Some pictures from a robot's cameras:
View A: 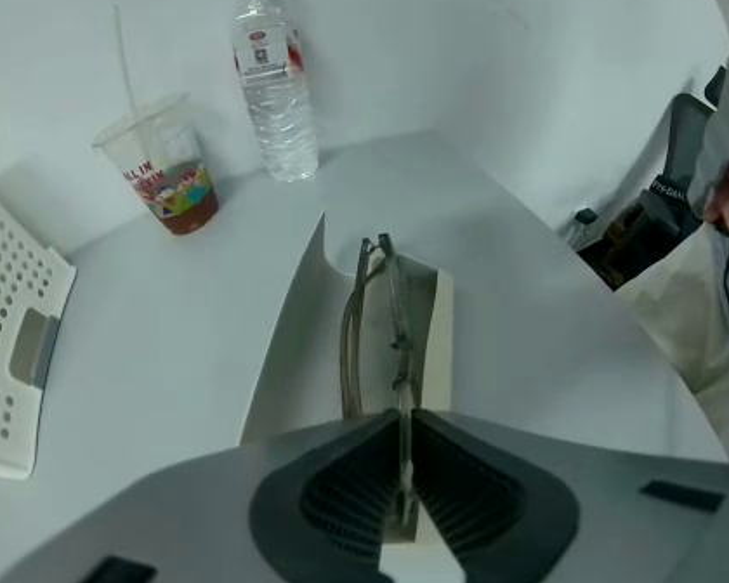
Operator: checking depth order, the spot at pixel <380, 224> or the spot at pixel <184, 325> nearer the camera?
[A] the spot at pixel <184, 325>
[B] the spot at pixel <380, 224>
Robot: A
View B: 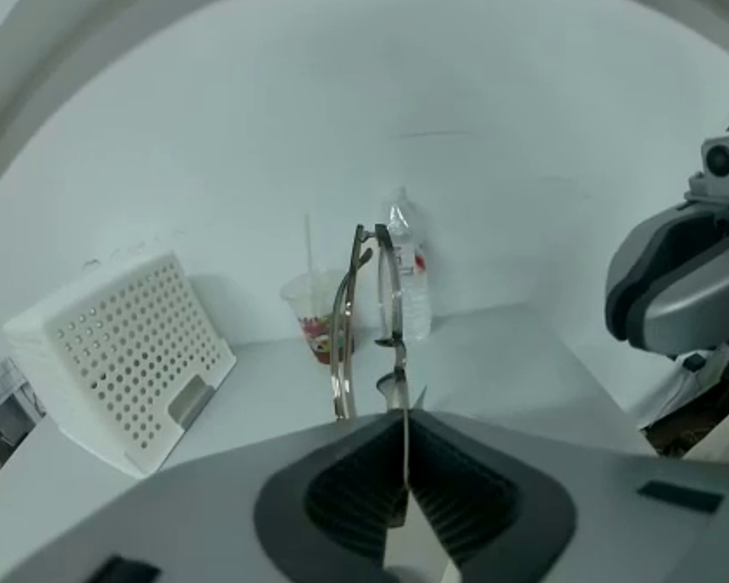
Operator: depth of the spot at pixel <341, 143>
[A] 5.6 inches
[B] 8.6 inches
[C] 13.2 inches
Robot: C
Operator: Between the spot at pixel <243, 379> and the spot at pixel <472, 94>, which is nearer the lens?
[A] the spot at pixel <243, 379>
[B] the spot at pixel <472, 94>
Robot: B
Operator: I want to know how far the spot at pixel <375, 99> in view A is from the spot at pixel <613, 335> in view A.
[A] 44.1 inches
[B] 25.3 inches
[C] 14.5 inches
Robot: C
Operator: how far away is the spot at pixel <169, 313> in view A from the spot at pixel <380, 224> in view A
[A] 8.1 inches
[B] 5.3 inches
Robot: A
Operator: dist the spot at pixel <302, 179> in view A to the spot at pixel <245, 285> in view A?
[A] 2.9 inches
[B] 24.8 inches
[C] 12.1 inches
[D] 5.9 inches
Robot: D
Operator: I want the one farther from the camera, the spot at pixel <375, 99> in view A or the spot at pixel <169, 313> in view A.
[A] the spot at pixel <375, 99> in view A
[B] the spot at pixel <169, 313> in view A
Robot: A
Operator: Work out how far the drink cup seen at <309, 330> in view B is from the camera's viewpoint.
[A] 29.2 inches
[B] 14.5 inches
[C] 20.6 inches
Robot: B
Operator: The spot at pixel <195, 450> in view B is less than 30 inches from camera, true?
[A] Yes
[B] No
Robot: A
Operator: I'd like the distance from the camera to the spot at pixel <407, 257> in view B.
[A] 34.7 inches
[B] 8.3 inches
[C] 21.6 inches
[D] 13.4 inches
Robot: D
